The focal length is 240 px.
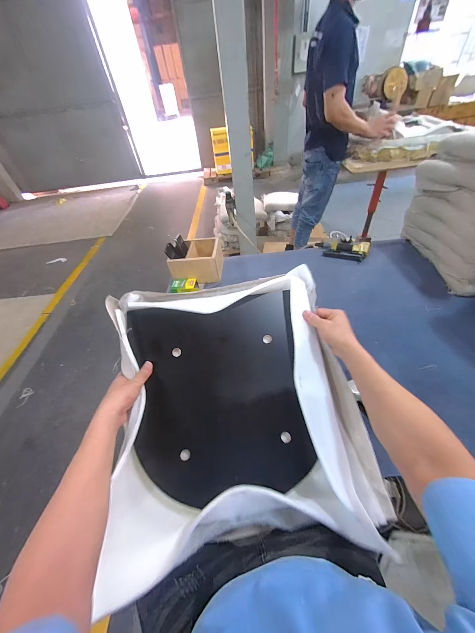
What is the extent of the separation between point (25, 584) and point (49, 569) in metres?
0.021

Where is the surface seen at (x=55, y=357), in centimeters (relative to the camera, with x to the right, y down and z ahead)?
(-138.8, 31.4, 183.1)

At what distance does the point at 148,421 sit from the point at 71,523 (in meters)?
0.206

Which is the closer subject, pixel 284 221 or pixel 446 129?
pixel 446 129

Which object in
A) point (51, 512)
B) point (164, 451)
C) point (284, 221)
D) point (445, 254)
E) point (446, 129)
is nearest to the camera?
point (51, 512)

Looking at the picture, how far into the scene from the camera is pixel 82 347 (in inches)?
72.74

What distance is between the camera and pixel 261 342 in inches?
23.02

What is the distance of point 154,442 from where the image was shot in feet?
1.675

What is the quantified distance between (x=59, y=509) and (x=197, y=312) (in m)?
0.401

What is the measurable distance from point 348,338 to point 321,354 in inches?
3.47

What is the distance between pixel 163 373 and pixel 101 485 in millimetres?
228

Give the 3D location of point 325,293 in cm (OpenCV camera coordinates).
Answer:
(35.9, -9.5, 97.2)

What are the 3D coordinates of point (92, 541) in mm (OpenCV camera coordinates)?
(-198, 307, 327)

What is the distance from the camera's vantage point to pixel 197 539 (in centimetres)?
44.0

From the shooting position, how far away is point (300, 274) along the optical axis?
2.053 feet

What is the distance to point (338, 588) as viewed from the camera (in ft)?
0.872

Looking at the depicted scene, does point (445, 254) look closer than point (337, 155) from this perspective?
Yes

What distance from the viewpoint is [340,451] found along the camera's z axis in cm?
50.7

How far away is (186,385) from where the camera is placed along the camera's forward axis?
0.557 m

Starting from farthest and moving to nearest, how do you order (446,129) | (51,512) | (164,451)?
(446,129) > (164,451) > (51,512)

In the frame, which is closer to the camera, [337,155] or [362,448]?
[362,448]

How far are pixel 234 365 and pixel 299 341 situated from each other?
164mm

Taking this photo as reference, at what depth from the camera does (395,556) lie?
1.268ft
